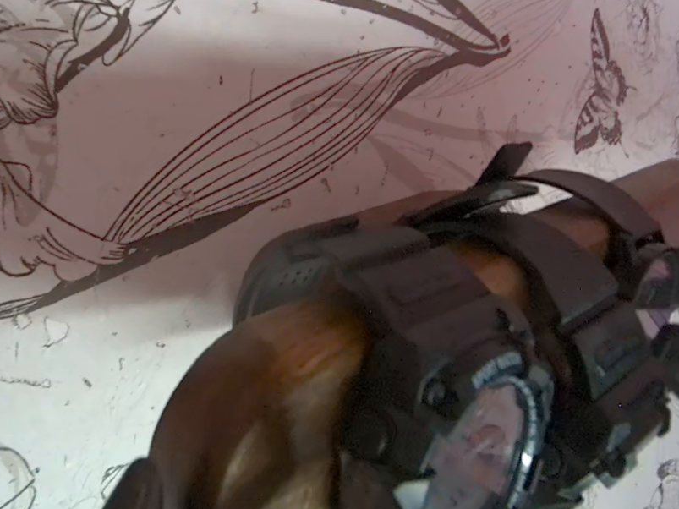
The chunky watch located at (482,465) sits five inches from the camera.
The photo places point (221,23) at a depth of seven inches.
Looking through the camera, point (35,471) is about six inches away.
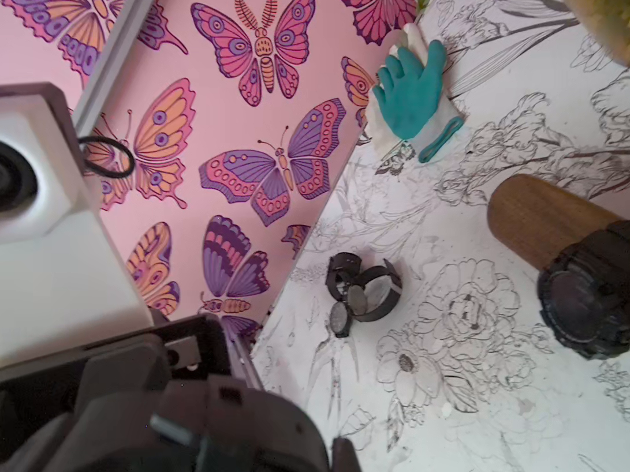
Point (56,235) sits five inches from the camera.
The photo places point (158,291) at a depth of twenty-eight inches.
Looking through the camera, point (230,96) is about twenty-six inches away.
